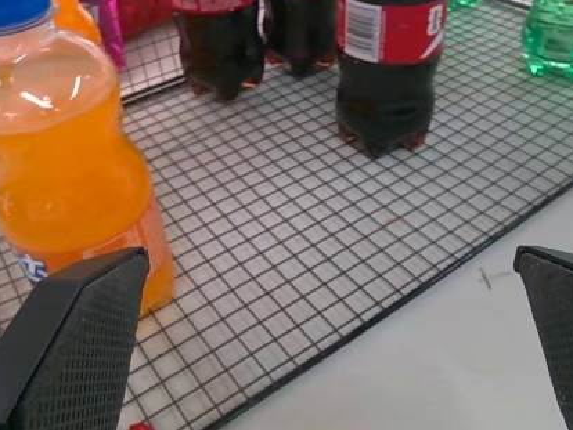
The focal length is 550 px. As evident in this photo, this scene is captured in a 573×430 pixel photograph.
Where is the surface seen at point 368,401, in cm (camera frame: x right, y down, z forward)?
(3.3, 7.6, 22.3)

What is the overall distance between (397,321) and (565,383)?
0.533ft

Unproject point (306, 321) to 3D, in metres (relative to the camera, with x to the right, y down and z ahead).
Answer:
(0.009, 0.049, 0.253)

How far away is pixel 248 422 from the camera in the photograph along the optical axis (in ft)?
0.721

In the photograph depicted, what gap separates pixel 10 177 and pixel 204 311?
11.2 centimetres

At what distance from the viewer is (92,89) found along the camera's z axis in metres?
0.181

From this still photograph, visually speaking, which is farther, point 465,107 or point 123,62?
point 123,62

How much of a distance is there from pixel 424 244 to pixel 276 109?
0.516 ft

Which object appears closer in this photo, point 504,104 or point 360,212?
point 360,212

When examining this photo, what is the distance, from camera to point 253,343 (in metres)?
0.246

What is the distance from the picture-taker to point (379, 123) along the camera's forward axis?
1.049 ft

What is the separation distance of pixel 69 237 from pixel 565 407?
16.7 centimetres

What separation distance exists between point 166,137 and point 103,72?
0.605 ft

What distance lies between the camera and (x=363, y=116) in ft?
1.048

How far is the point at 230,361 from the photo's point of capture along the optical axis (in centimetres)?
24.0

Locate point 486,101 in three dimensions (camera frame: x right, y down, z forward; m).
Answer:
(0.139, -0.079, 0.382)

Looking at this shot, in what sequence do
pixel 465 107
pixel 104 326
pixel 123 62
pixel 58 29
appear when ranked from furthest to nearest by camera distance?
pixel 123 62
pixel 465 107
pixel 58 29
pixel 104 326

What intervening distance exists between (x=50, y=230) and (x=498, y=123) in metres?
0.288

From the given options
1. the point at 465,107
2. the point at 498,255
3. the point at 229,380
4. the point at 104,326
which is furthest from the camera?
the point at 465,107

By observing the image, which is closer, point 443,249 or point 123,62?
point 443,249

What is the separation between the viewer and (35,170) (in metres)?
0.181

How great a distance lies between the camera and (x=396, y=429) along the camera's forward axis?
0.700 ft

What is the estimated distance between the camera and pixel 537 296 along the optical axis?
0.099m
